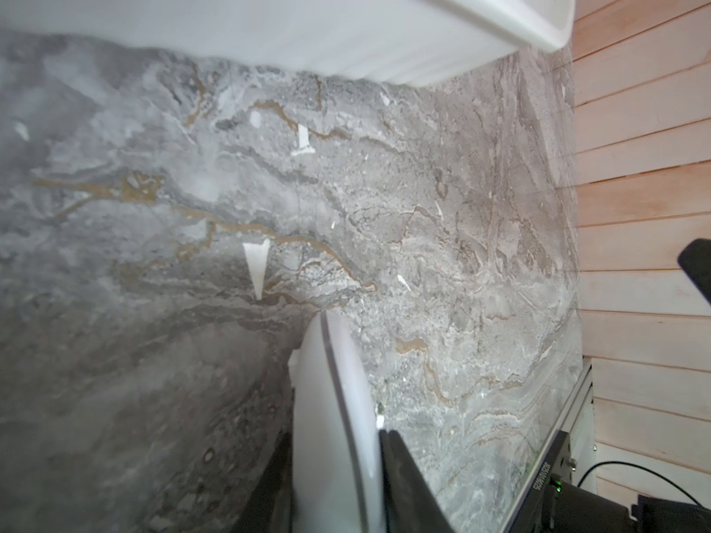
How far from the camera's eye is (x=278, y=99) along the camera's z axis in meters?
0.105

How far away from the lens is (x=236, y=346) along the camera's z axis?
0.092 meters

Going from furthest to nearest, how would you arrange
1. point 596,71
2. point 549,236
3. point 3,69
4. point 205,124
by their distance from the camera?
point 596,71, point 549,236, point 205,124, point 3,69

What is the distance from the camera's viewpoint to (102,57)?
71mm

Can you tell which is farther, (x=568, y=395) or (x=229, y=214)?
(x=568, y=395)

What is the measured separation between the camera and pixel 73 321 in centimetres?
6.5

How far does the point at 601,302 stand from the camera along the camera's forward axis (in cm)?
51.2

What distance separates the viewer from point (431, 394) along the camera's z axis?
0.172 metres

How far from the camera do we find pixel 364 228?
0.445 ft

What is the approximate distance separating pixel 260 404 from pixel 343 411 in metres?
0.042

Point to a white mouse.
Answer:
(326, 391)

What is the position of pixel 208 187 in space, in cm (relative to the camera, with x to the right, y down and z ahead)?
(-4.4, -2.2, 8.7)

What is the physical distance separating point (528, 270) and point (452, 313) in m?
0.154

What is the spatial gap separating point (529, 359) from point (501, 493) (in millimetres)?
113

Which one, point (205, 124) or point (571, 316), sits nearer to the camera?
point (205, 124)

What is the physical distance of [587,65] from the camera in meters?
0.497

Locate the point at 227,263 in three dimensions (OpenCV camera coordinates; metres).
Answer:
(-0.040, -0.001, 0.091)

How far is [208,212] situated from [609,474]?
0.740 metres
